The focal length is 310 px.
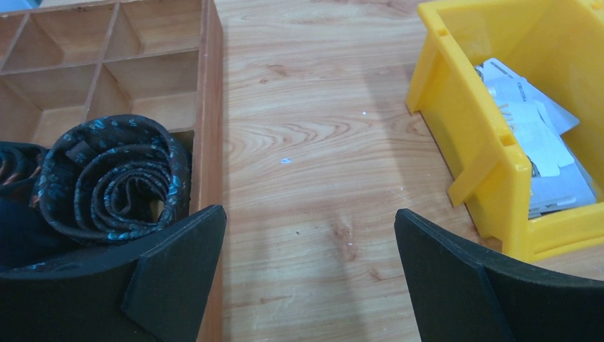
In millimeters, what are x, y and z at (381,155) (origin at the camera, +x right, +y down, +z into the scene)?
(60, -15, 249)

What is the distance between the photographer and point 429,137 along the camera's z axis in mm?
256

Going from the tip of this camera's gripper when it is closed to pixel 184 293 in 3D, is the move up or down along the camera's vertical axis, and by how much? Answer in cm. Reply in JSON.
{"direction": "down", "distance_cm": 2.4}

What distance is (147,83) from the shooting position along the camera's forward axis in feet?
0.89

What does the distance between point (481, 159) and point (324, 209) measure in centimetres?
10.8

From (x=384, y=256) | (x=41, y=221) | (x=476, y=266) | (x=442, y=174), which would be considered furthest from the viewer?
(x=442, y=174)

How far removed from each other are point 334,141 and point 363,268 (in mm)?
106

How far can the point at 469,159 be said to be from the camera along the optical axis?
0.20m

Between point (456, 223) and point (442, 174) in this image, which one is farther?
point (442, 174)

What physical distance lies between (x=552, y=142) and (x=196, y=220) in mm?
235

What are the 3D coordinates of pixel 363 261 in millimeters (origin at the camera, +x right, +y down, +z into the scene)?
(38, 59, 208)

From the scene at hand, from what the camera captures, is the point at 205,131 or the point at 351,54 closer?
the point at 205,131

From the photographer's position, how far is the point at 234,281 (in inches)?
8.13

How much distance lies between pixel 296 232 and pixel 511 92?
0.19 metres

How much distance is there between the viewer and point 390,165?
9.61 inches

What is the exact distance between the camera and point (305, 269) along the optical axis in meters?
0.21

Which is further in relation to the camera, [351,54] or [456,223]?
[351,54]

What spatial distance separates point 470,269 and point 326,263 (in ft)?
0.45

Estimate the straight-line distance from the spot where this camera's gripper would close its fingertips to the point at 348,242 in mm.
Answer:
78

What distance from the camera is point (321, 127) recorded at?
0.874 ft

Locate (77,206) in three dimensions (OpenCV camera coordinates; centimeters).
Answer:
(-13.8, 1.9, 18.2)

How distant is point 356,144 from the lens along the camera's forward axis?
0.840 feet

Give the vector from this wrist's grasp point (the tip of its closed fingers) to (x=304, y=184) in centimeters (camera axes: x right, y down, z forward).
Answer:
(-0.2, -1.0, 9.1)

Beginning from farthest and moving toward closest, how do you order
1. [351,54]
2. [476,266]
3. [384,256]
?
[351,54], [384,256], [476,266]

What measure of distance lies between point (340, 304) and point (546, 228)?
127 mm

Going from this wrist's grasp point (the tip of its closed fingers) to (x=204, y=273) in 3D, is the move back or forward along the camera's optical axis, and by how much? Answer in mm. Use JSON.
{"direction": "back", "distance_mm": 20}

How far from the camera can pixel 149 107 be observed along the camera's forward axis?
11.10 inches
